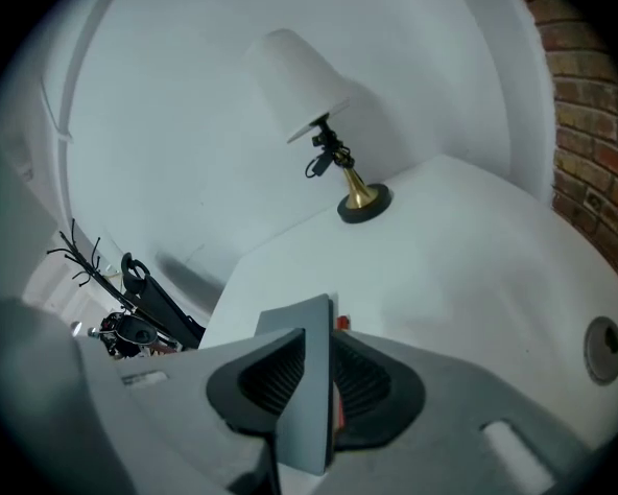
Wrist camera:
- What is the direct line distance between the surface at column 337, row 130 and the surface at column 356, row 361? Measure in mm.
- approximately 463 millimeters
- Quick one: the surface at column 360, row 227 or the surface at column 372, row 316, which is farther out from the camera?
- the surface at column 360, row 227
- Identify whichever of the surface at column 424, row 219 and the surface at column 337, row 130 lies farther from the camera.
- the surface at column 337, row 130
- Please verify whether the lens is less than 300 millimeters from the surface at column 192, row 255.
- no
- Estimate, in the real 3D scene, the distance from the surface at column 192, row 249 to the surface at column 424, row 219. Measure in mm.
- approximately 890 millimeters
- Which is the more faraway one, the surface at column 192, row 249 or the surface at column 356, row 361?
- the surface at column 192, row 249
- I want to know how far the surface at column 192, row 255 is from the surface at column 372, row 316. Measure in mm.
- approximately 853 millimeters
